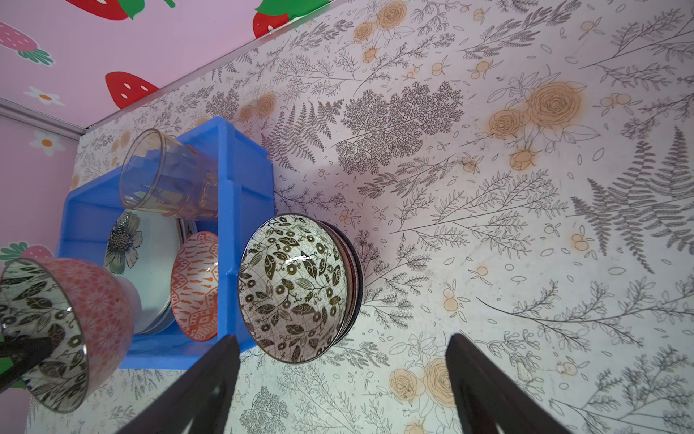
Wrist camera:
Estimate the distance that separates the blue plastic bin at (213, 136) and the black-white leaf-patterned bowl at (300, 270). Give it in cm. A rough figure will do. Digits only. 18
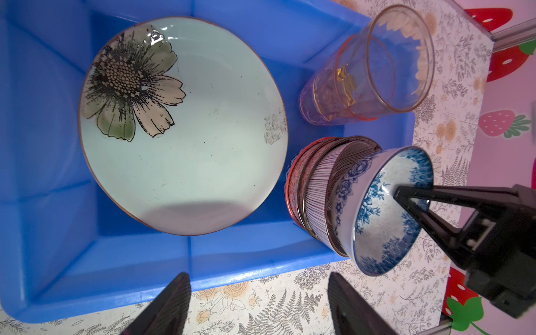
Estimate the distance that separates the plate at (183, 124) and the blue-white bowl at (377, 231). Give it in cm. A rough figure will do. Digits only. 24
